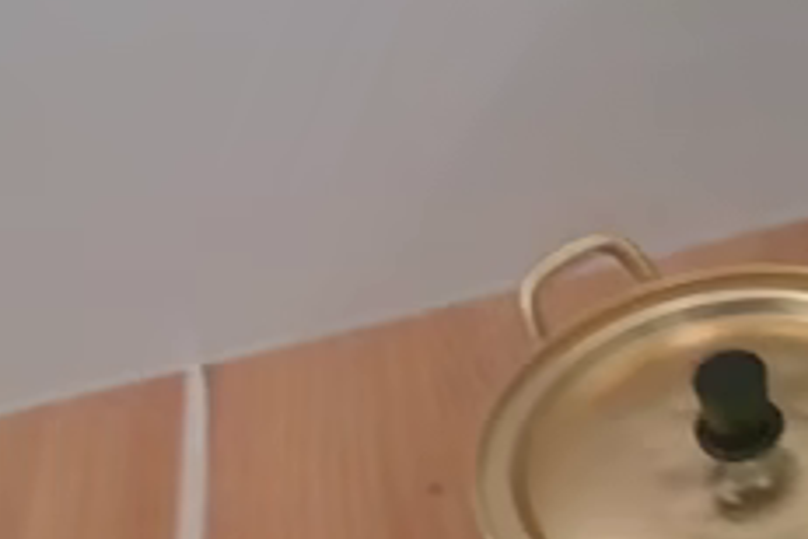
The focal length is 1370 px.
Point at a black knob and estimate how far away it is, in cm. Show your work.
Pixel: (743, 425)
Opposite edges: (738, 351), (738, 460)
Size in pixels = 460 - 351 = 109 px
Actual size ≈ 3.3 cm
Distance from the camera = focal length * actual size / size in pixels = 1370 * 3.3 / 109 = 41.5 cm
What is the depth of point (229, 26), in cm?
53.5
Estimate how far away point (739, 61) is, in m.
0.565
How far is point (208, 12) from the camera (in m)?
0.531
